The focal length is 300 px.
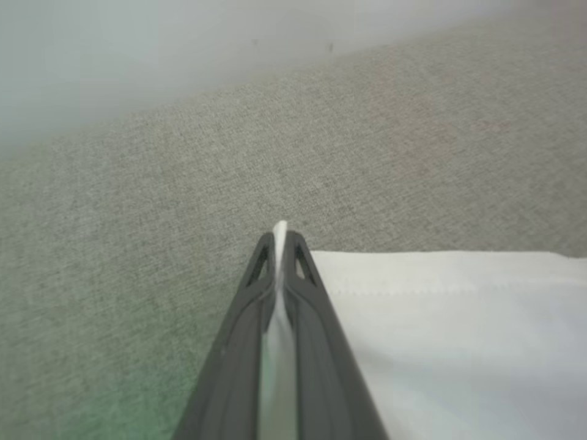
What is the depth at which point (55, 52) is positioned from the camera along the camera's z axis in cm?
19.4

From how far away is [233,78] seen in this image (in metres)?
0.241

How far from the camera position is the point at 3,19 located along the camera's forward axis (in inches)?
6.66

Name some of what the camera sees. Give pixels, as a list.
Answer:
- white sleeve (496, 329)

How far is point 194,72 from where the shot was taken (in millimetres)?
244

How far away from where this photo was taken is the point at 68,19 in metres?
0.184

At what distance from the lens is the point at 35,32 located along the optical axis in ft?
0.596

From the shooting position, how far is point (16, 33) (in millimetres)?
177

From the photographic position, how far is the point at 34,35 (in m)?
0.182
